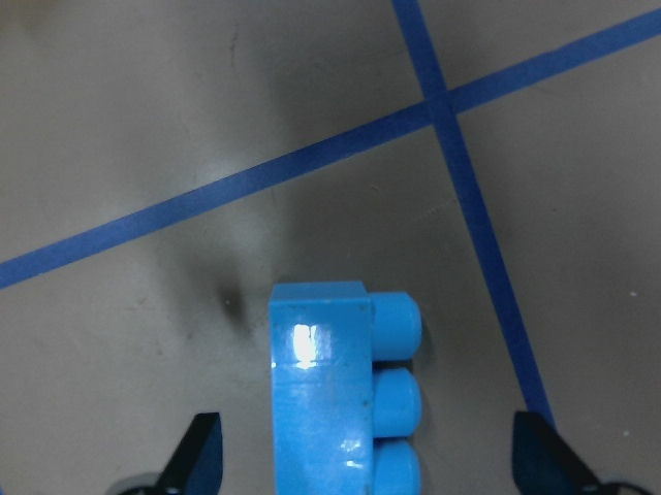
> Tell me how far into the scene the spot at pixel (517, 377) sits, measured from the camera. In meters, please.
~0.21 meters
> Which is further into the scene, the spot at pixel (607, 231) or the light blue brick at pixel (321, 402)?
the spot at pixel (607, 231)
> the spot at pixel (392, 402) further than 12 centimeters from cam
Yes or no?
yes
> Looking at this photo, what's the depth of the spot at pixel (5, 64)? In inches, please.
~7 inches
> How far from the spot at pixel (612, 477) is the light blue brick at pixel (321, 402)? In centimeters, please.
~15 centimeters
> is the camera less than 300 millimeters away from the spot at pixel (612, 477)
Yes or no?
yes
